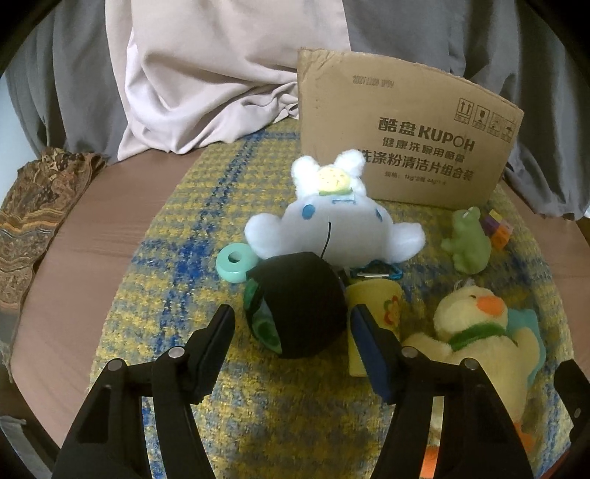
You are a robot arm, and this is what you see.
- Point <308, 321> and the yellow-and-blue woven mat at <191, 228>: which is further from the camera?
- The yellow-and-blue woven mat at <191, 228>.
- The round black fabric ball at <300, 306> — depth? (Unit: centimeters)
- About 9.9 cm.
- how far away is point <336, 74> from the camera in this shot
(Unit: centimeters)
- About 13.2 cm.
- Between point <203, 320> and point <210, 228>, which is further from where the shot was taken?
- Point <210, 228>.
- Depth to point <194, 214>, please. (Unit: centimeters)
- About 23.3 cm.
- Measure the yellow-and-blue woven mat at <191, 228> to point <220, 64>, straight line. (Unit: centimeters)
- About 28.4 cm.
- Work out how far point <266, 191> is from the camera's viewpoint. (Unit: centimeters)
- About 25.0 cm.
